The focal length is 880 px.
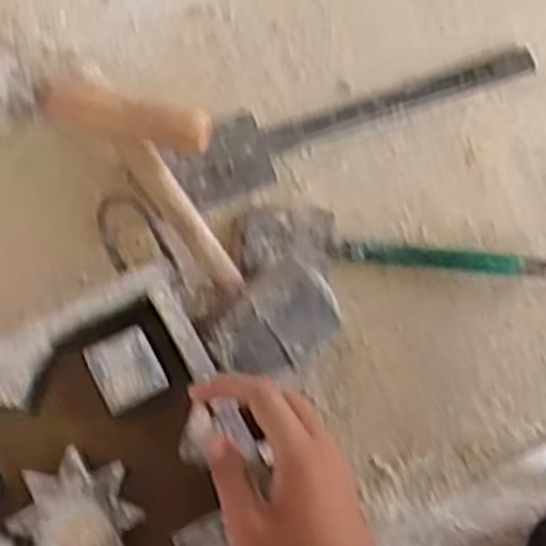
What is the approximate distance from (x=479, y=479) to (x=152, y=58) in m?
0.419

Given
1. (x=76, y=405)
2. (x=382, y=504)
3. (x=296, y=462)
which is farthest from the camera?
(x=382, y=504)

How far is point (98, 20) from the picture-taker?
2.404 feet

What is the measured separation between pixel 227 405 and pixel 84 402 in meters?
0.113

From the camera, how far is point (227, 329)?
1.959 feet

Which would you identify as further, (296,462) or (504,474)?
(504,474)

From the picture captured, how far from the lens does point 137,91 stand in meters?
0.721

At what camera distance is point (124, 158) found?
689 mm

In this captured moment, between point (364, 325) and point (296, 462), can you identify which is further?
point (364, 325)

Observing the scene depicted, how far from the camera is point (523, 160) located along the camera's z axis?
723 millimetres

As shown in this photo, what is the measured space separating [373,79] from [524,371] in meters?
0.262

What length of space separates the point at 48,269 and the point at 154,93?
171 mm

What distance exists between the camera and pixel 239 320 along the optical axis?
1.960 ft

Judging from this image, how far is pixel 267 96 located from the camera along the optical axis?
0.726 metres

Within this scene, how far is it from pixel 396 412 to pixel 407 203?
16.5 centimetres

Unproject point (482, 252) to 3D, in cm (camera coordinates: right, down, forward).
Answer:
(15.5, -1.5, 67.4)

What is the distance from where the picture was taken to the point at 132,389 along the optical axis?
52.1 centimetres

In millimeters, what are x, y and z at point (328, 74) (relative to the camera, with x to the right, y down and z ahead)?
(45, -164, 736)

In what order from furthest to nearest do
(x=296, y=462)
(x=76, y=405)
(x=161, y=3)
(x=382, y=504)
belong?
(x=161, y=3) > (x=382, y=504) > (x=76, y=405) > (x=296, y=462)

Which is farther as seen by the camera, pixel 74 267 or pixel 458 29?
pixel 458 29

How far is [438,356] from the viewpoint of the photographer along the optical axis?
26.72 inches

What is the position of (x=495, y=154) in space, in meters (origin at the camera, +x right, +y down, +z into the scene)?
(0.176, -0.094, 0.721)

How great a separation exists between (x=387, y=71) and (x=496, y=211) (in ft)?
0.480
